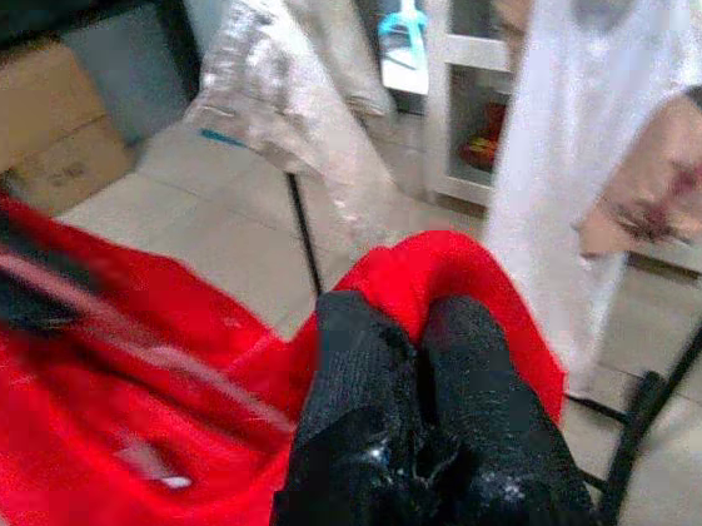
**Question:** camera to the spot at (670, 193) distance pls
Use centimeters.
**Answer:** 38.4 centimeters.

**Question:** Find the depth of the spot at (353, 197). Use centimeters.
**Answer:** 67.1 centimeters.

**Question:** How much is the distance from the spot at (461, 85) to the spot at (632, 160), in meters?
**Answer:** 0.763 meters.

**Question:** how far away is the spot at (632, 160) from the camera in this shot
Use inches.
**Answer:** 16.0 inches.

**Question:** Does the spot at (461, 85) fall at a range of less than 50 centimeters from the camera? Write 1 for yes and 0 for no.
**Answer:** 0

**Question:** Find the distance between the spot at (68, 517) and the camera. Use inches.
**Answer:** 6.8 inches.

